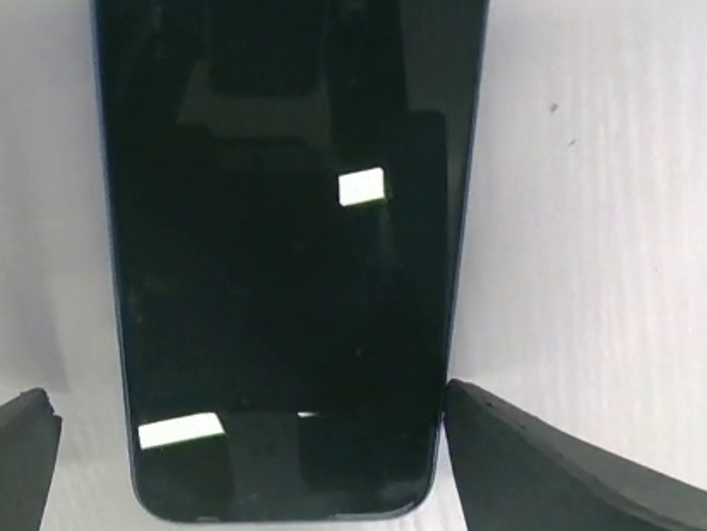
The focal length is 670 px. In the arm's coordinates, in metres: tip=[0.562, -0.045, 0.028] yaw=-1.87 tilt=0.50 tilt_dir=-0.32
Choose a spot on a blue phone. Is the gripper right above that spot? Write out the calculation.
Blue phone: pixel (290, 189)
Going straight down, the gripper lands at: (249, 389)
Error right in the image ≈ 0.008 m
Error up in the image ≈ 0.045 m
Image right, in the arm's axes = (cos(yaw), sin(yaw)) = (cos(-1.87), sin(-1.87)) = (-0.295, -0.956)
Image up, in the arm's axes = (-sin(yaw), cos(yaw)) = (0.956, -0.295)
Move = error right × image right + error up × image up = 0.008 × (-0.295, -0.956) + 0.045 × (0.956, -0.295) = (0.041, -0.021) m
Goal = tip + move = (0.562, -0.045) + (0.041, -0.021) = (0.603, -0.066) m
Length of the move = √(0.041² + (-0.021)²) = 0.046 m
Lined up (within 0.02 m)? 0.046 ≥ 0.02, so no
